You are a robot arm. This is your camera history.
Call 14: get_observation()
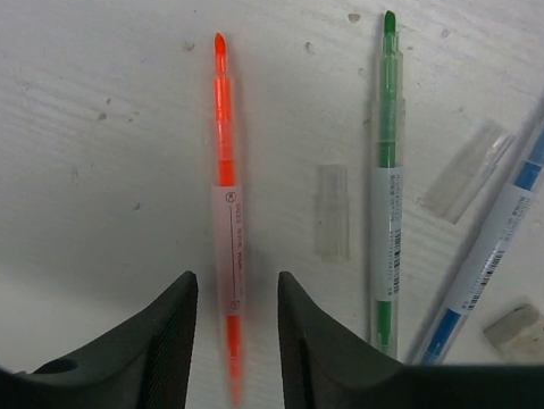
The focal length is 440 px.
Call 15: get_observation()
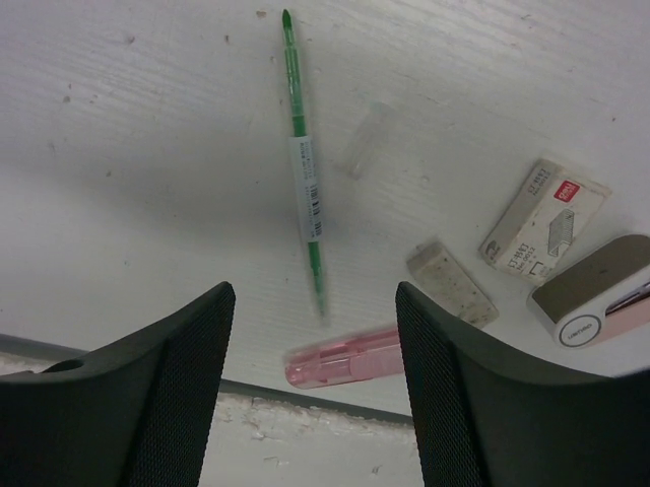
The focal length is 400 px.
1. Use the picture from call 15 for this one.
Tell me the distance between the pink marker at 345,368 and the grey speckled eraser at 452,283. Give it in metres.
approx. 0.075 m
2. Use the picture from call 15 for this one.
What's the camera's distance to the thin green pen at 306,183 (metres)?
approx. 0.177 m
